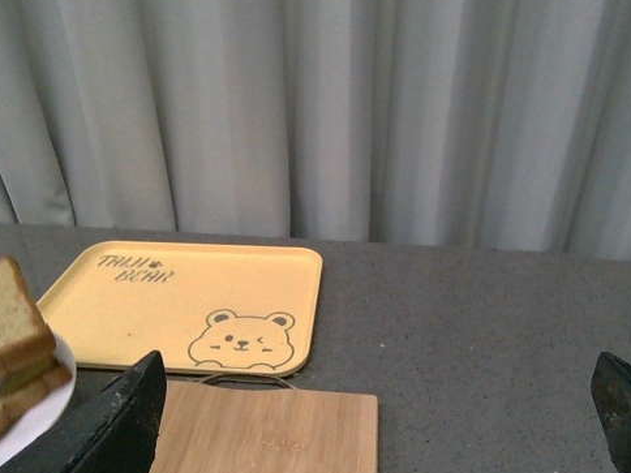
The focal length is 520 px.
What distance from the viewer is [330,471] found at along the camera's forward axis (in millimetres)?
367

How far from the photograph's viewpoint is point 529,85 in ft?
2.03

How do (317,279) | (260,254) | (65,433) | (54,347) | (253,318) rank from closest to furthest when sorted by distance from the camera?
(65,433) → (54,347) → (253,318) → (317,279) → (260,254)

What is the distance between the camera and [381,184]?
710mm

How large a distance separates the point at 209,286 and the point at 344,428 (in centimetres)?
27.8

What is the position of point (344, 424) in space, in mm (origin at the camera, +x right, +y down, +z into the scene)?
(24, 152, 417)

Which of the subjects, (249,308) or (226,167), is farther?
(226,167)

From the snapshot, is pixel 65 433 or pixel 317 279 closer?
pixel 65 433

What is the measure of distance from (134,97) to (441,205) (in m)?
0.41

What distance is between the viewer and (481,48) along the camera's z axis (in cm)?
60.8

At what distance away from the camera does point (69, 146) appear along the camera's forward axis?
710 mm

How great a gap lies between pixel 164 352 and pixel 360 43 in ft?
1.31

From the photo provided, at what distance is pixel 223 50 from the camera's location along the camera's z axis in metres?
0.60

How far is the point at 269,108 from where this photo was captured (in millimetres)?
643

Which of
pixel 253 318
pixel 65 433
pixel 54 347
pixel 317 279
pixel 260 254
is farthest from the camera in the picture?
pixel 260 254

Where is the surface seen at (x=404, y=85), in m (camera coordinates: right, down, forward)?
(0.110, -0.187, 0.643)

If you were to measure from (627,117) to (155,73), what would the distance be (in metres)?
0.59

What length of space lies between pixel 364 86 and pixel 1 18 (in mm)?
434

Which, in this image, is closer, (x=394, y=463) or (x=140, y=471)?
(x=140, y=471)

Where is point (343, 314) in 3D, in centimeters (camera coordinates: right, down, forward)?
(3.1, 8.7, 57.5)

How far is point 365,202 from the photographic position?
70.5 cm

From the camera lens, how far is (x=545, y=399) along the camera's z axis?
459 millimetres

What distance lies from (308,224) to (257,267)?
0.12 m
